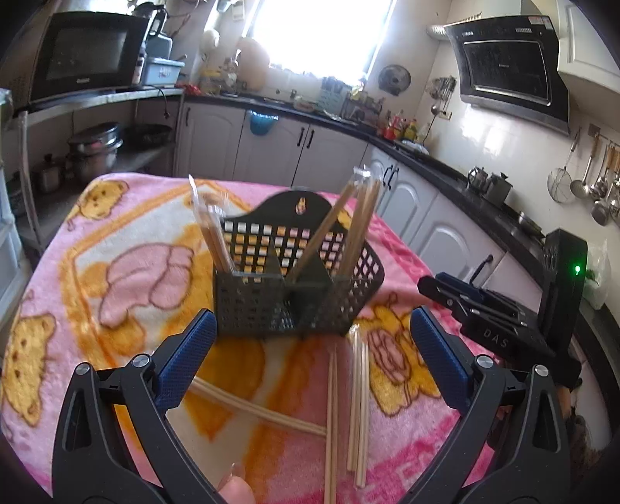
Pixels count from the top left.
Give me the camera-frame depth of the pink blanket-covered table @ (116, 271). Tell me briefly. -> Looks like 26.0 cm.
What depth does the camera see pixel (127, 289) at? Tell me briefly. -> Roughly 24.9 cm from the viewpoint.
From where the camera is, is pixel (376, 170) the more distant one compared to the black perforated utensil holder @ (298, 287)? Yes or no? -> yes
